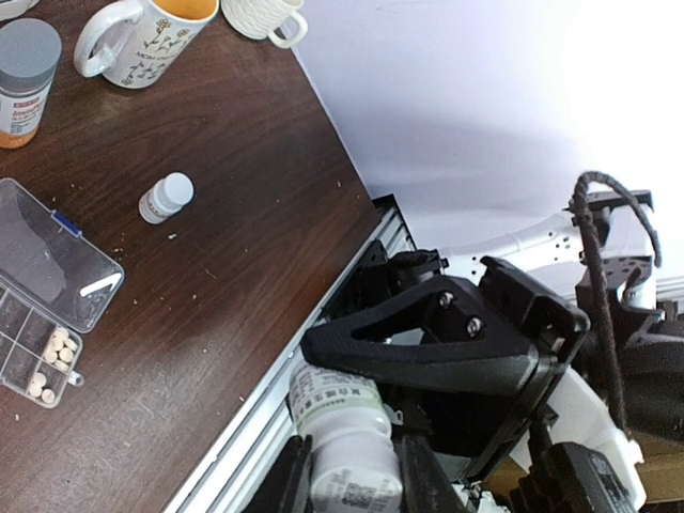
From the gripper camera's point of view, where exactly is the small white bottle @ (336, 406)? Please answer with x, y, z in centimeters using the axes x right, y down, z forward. (-0.4, 4.1, 10.0)
